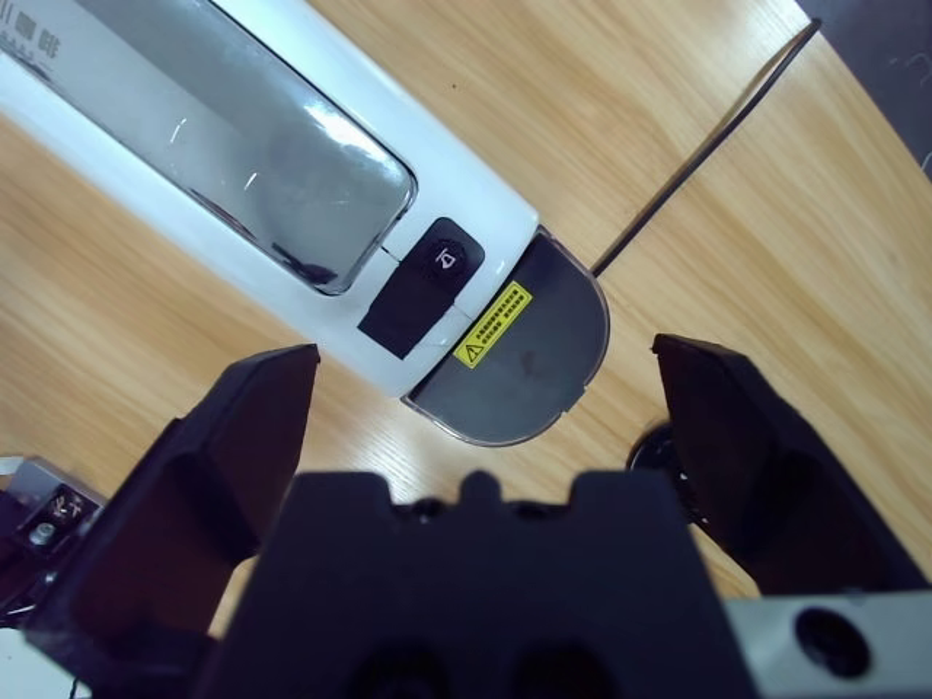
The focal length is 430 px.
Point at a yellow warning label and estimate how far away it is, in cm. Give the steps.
Location: (516, 297)
Opposite edges: (461, 361), (523, 288)
Apparent span = sqrt((523 - 461)**2 + (361 - 288)**2) = 96 px
Real span ~ 4.5 cm
Depth = focal length * real span / apparent span = 430 * 4.5 / 96 = 20.2 cm
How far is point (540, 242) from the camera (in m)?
0.196
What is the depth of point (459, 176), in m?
0.144
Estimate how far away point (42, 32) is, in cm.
11.5
